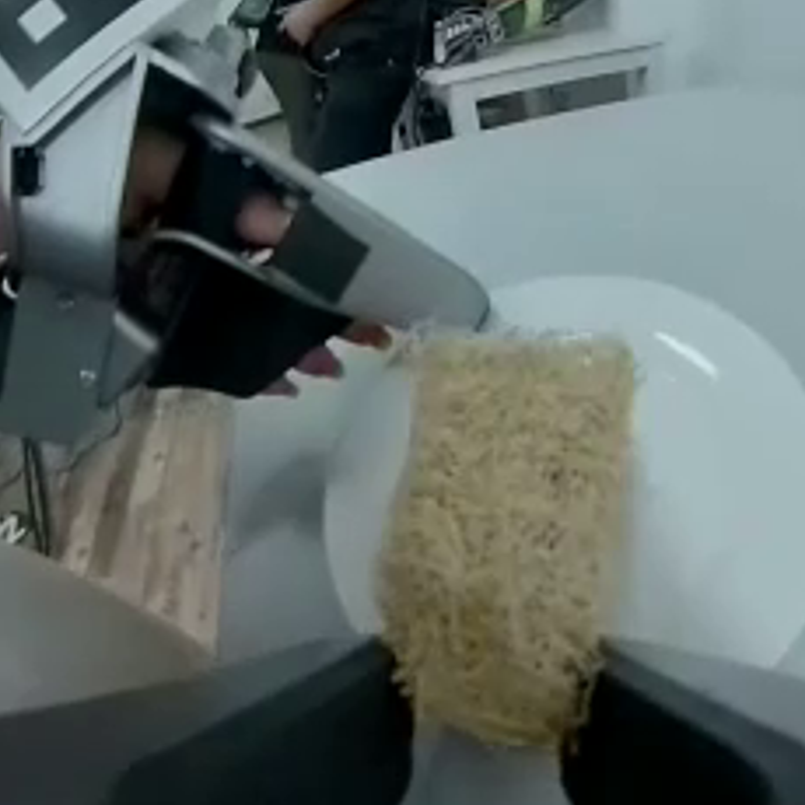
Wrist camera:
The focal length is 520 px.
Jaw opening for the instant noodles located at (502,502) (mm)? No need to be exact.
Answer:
46 millimeters.
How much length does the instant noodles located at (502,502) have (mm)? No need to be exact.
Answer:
79 millimeters.
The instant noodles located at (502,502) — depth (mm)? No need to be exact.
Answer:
97 millimeters.
